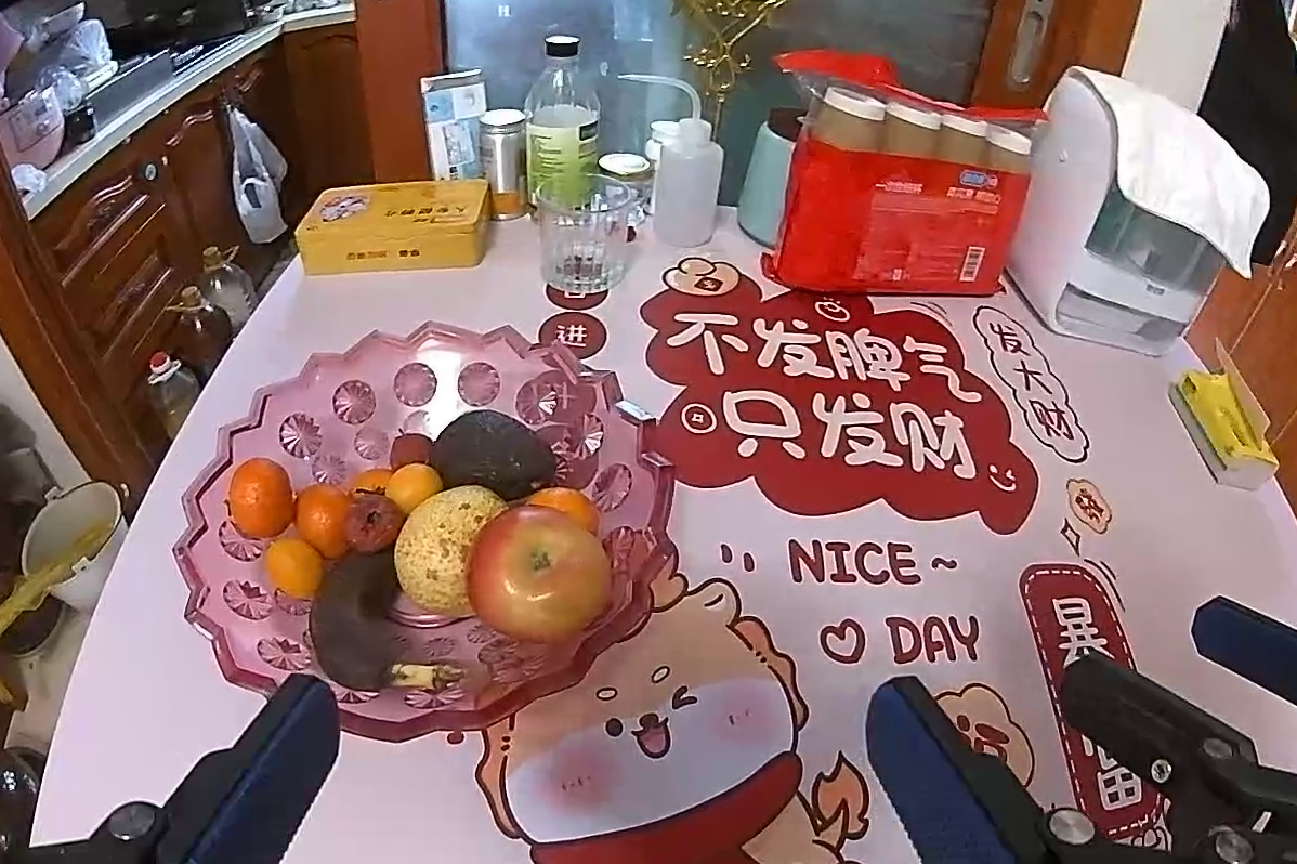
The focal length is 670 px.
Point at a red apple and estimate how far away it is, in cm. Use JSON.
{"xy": [540, 572], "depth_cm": 29.2}
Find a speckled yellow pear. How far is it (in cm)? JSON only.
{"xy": [440, 546], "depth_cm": 32.5}
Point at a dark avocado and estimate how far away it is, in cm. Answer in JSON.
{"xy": [492, 449], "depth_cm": 36.8}
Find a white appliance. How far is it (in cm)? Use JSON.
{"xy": [1128, 221], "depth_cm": 46.2}
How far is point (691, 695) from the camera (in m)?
0.349
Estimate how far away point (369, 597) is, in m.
0.333
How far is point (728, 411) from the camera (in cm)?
48.7
